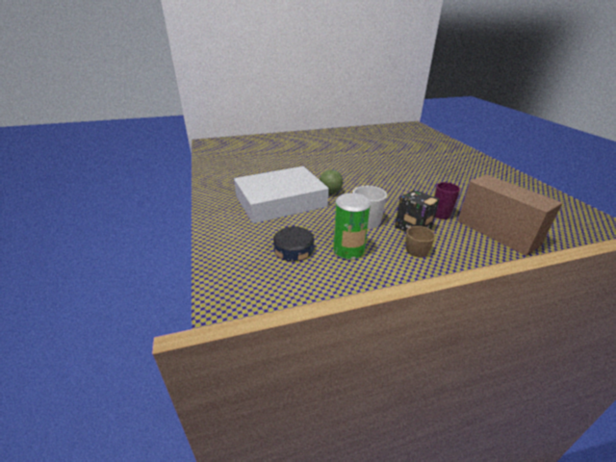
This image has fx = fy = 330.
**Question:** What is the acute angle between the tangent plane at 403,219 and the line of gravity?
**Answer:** 0 degrees.

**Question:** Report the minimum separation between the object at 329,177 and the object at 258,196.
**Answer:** 1.1 centimeters.

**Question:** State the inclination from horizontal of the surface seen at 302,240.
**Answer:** 1 degree.

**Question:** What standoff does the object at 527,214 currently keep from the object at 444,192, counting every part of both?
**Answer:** 1.6 centimeters.

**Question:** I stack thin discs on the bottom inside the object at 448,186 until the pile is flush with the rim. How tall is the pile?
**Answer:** 7.6 centimeters.

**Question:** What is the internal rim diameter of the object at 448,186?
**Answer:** 4.9 centimeters.

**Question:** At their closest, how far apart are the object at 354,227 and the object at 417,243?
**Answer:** 8.4 centimeters.

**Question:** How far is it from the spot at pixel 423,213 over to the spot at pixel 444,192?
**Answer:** 10.7 centimeters.

